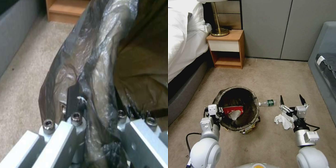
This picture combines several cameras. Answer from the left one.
the spot at (21, 95) distance from viewpoint (cm): 52.3
the spot at (1, 66) distance from viewpoint (cm): 56.3
the spot at (43, 35) distance from viewpoint (cm): 77.8
the spot at (32, 128) distance from viewpoint (cm): 44.8
the spot at (29, 35) distance from viewpoint (cm): 76.8
